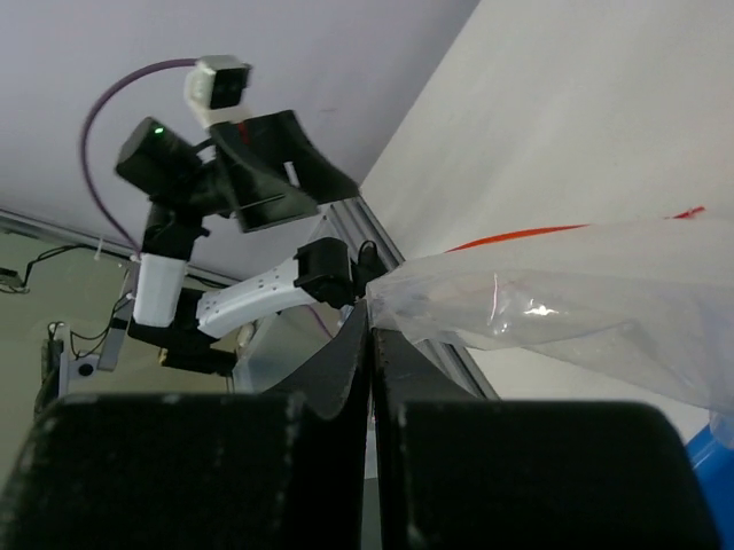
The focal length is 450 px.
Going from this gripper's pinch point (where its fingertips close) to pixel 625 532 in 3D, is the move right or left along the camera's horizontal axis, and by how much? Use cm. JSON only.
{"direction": "right", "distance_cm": 1.8}

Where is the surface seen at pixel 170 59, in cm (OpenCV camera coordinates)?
(-32.5, -31.9, 74.7)

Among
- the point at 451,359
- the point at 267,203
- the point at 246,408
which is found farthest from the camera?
the point at 451,359

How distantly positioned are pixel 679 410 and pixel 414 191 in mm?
506

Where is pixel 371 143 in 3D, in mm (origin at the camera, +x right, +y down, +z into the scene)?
(6, -231, 946)

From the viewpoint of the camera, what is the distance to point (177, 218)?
1.673ft

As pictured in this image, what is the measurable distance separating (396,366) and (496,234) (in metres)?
0.53

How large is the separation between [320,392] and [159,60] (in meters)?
0.81

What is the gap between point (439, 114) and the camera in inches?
31.02

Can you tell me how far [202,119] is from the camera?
17.06 inches

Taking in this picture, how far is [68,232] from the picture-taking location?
0.83 metres

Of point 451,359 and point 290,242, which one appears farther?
point 290,242

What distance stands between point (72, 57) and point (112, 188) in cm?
22.3

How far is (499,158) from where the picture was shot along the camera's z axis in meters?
0.64

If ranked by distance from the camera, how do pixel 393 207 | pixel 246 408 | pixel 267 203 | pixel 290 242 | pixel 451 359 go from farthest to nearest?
pixel 290 242
pixel 393 207
pixel 451 359
pixel 267 203
pixel 246 408

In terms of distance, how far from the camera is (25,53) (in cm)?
68.6

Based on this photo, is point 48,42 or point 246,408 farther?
point 48,42

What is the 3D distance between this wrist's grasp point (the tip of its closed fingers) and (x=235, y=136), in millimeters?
321

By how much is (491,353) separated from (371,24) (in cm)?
61.8

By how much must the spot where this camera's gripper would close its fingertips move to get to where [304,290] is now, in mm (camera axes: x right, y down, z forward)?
(-89, 34, 489)

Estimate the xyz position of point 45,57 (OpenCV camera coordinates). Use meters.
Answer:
(-0.493, -0.295, 0.696)

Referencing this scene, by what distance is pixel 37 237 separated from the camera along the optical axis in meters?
0.82

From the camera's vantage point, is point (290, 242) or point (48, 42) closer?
point (48, 42)

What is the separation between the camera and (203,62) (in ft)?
1.38

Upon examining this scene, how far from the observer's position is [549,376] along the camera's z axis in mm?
471

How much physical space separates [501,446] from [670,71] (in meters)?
0.58

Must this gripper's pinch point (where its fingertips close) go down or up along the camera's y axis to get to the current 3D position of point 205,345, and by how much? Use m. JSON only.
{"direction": "down", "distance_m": 0.129}
